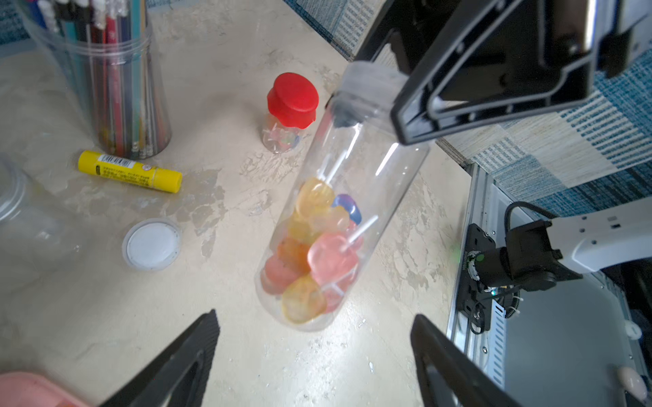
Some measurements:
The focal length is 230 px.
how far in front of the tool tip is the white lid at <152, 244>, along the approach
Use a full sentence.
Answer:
The white lid at <152, 244> lies ahead of the gripper tips, along the gripper axis, by 145 mm.
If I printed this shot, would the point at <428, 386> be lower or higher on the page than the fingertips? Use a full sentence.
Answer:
In the shot, the point at <428, 386> appears lower than the fingertips.
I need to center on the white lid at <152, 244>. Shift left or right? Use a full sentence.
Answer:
To line up with the white lid at <152, 244>, the gripper must shift left.
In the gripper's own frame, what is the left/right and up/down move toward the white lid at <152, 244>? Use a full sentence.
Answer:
To line the gripper up with the white lid at <152, 244> in its own frame, it should move 183 mm left and 72 mm down.
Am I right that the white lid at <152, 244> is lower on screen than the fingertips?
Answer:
No.
